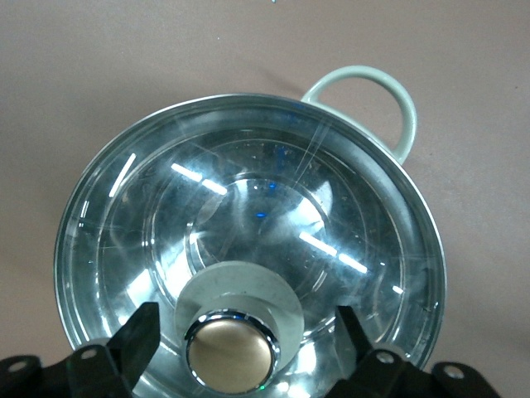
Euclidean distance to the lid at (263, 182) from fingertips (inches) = 4.9
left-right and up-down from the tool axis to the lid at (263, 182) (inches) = right by 0.3, then up by 2.8
